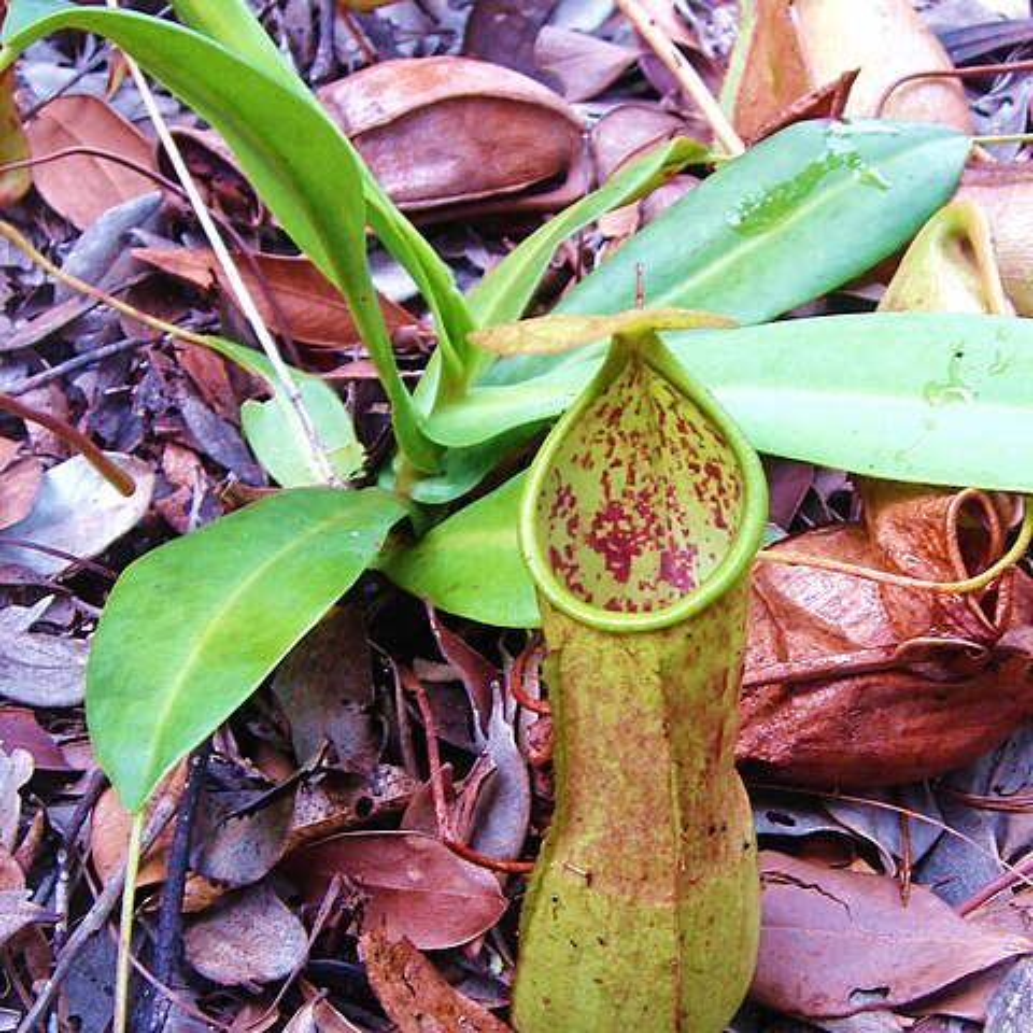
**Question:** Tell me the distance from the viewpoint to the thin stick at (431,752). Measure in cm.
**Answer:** I'd estimate 28.3 centimetres.

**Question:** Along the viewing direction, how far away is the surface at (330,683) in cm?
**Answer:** The surface at (330,683) sits about 29.7 centimetres away.

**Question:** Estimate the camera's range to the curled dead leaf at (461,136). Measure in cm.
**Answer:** Close to 35.7 centimetres.

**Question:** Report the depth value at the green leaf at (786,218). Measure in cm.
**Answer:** It's roughly 31.4 centimetres from the lens.

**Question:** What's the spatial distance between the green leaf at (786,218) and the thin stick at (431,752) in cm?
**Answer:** That's roughly 10.7 centimetres.

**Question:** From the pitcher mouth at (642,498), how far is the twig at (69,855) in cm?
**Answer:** That's roughly 10.9 centimetres.

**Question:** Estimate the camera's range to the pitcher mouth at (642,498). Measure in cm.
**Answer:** The camera is 24.8 centimetres from the pitcher mouth at (642,498).

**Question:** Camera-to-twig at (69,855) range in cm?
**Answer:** That's 29.0 centimetres.

